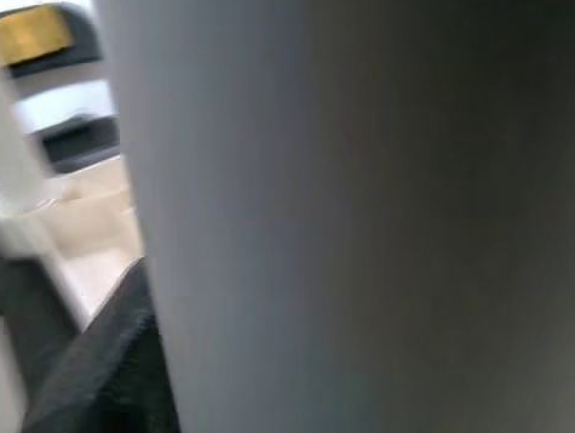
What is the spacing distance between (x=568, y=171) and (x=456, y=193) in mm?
11

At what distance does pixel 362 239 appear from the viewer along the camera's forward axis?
52 mm

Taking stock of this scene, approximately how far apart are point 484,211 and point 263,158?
23mm

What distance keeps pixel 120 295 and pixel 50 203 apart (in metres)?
0.330

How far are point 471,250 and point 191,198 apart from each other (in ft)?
0.103

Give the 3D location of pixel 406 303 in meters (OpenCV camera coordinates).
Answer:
(0.013, 0.010, 0.055)

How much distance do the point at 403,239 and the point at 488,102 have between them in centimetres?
1.6

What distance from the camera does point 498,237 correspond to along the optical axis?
51mm

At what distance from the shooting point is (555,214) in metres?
0.051

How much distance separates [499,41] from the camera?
0.043 metres

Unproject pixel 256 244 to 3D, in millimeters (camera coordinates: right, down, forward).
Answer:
(-4, 3, 55)

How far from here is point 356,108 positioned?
0.046 meters

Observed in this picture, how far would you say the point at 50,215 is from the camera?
1.180ft

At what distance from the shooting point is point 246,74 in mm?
47

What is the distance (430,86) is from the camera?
0.045 meters

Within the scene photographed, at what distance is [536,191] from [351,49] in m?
0.024

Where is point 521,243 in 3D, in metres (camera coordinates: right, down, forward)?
(0.025, 0.003, 0.052)

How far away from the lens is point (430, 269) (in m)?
0.053
